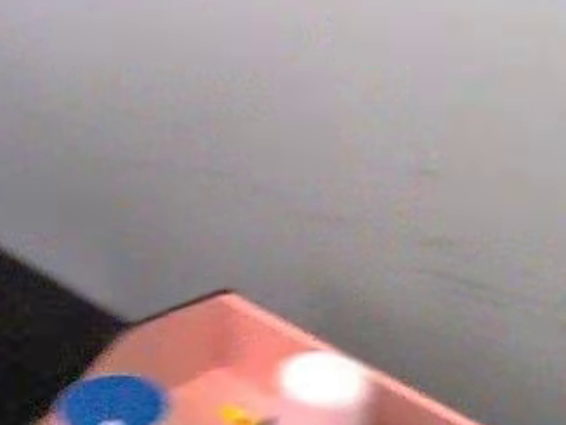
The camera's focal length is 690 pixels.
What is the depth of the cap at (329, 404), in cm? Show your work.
Actual size ~ 3.2 cm
Opposite edges: (281, 401), (368, 407)
Size in the image = sqrt((368 - 281)**2 + (407 - 401)**2) = 87 px
Distance = focal length * actual size / size in the image = 690 * 3.2 / 87 = 25.4 cm
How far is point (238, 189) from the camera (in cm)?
51.9
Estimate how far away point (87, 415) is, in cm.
31.5
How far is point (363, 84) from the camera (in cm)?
41.6
